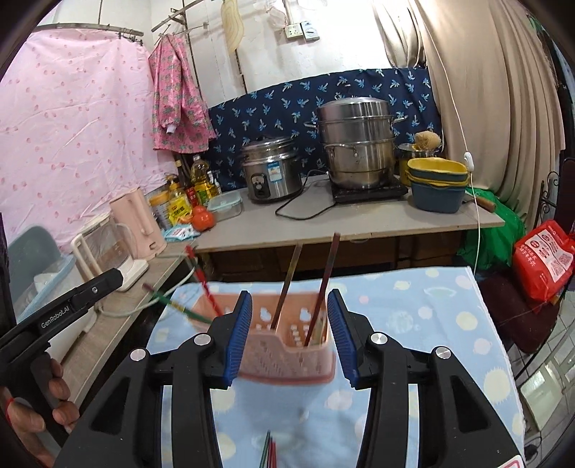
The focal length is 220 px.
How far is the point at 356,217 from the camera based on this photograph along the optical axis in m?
0.68

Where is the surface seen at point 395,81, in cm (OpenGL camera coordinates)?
(50.0, 75.5, -76.0)

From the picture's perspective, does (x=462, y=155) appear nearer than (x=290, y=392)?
No

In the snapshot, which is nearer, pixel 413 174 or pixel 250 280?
pixel 413 174

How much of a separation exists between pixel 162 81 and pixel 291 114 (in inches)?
27.81

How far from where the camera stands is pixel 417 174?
577 millimetres

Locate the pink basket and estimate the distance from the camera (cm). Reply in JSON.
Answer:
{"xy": [284, 355], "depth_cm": 25.4}

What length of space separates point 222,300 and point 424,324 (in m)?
0.34

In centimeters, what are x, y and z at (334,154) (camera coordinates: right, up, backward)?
(15.8, 30.3, -72.2)

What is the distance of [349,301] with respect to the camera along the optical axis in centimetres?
42.3

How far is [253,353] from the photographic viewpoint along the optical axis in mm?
265

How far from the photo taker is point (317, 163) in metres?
1.11

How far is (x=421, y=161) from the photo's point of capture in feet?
2.17

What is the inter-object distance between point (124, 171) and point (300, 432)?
1104 millimetres

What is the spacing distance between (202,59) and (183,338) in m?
1.42

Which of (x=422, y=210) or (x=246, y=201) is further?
(x=246, y=201)

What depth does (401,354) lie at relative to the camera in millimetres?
65

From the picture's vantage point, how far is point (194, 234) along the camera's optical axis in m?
0.78
